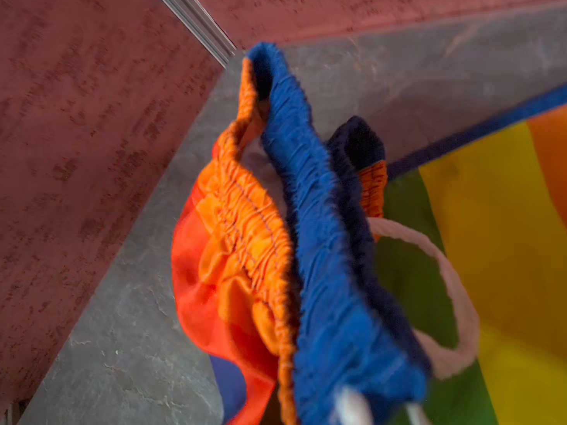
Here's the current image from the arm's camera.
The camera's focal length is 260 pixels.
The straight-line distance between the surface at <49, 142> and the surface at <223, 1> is 14.0 in.
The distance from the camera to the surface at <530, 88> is 7.0 in.
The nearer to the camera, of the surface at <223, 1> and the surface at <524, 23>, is the surface at <524, 23>.
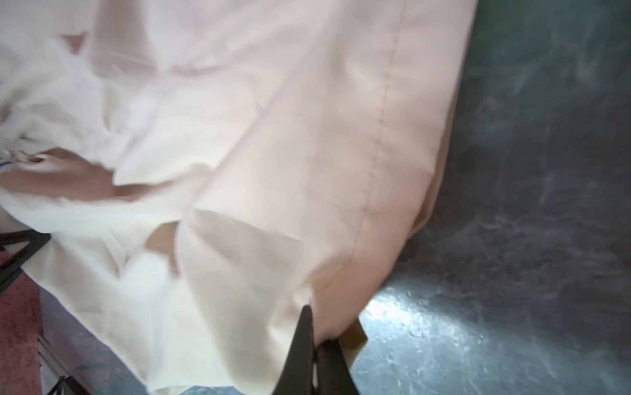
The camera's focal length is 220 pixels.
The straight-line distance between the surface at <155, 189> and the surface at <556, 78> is 9.0 in.
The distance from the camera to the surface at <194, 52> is 5.2 in.
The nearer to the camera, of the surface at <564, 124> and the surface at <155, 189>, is the surface at <564, 124>.
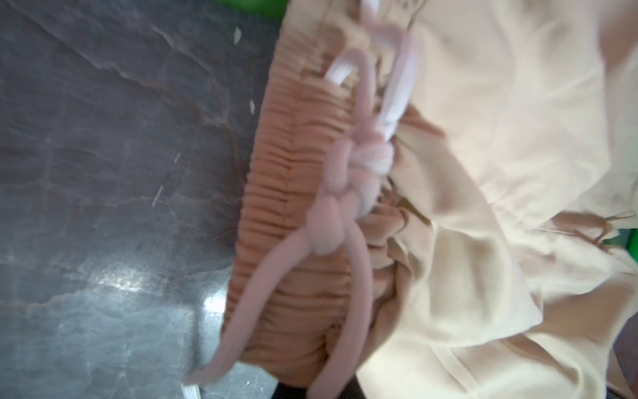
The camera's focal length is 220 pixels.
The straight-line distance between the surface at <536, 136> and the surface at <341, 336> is 6.1 in.
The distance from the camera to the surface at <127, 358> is 4.2 in.
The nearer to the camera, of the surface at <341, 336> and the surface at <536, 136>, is the surface at <341, 336>.
